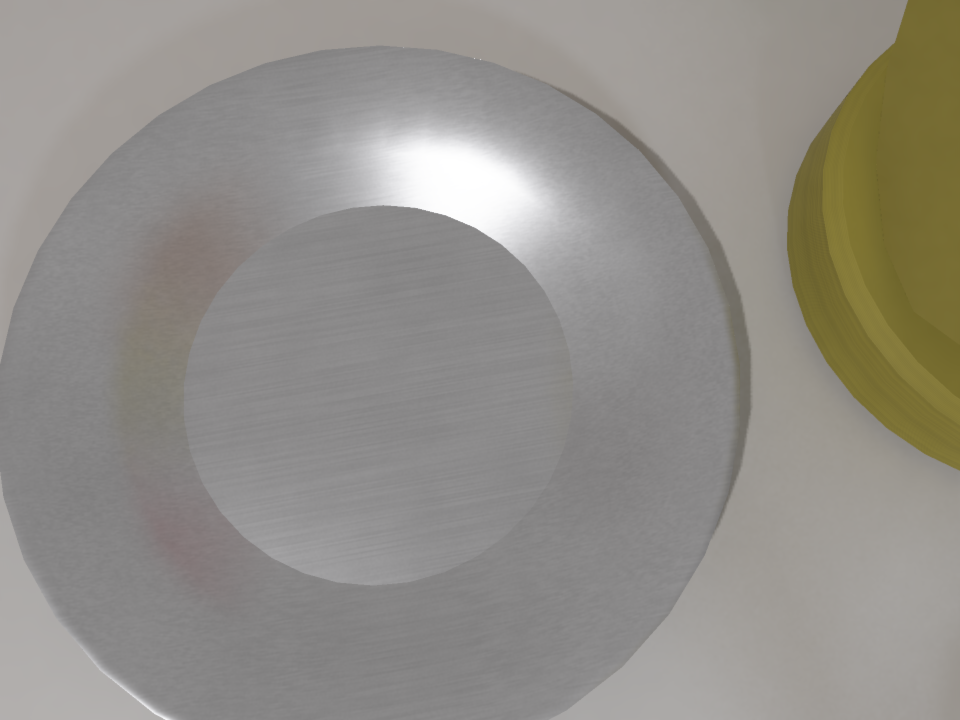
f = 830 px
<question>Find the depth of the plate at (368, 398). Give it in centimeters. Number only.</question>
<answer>24.1</answer>
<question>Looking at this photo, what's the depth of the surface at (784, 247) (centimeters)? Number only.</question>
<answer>25.8</answer>
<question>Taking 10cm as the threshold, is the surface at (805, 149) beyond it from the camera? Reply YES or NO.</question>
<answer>YES</answer>
